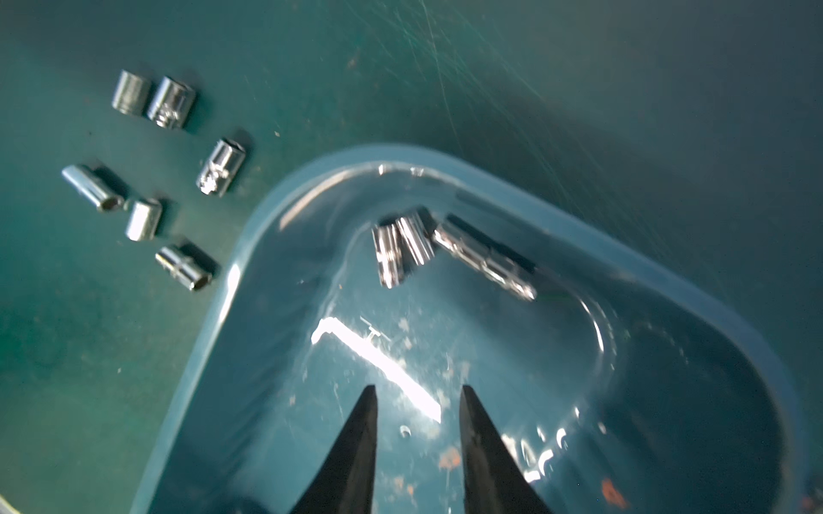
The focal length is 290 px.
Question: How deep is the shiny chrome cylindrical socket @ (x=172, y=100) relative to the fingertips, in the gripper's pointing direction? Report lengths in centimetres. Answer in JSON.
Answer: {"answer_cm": 9.5}

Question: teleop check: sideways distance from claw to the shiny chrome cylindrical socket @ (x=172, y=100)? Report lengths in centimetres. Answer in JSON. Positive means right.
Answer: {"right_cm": -11.9}

